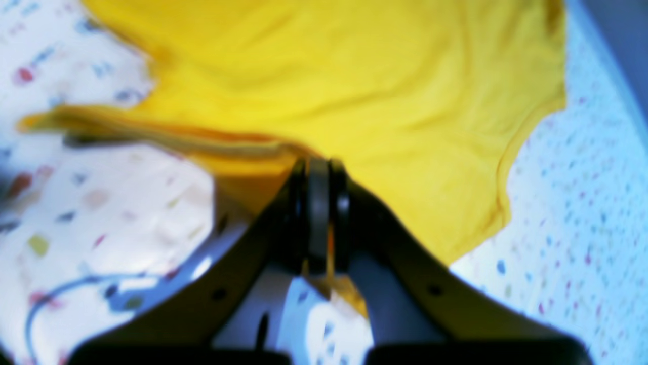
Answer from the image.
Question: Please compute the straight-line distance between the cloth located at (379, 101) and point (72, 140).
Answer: 22.9 centimetres

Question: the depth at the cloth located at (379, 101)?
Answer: 26.1 centimetres

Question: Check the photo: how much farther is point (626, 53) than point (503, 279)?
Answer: 18.2 centimetres

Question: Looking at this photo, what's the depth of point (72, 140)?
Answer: 16.2 centimetres

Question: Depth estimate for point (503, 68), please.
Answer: 34.5 centimetres

